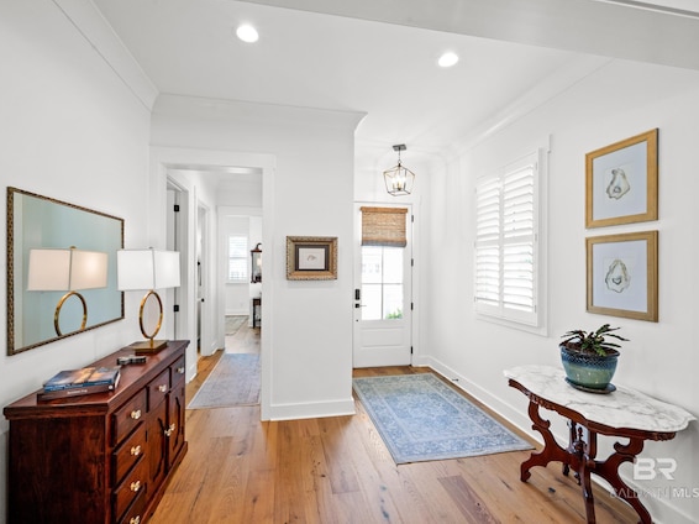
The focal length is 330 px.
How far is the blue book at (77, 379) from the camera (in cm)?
149.2
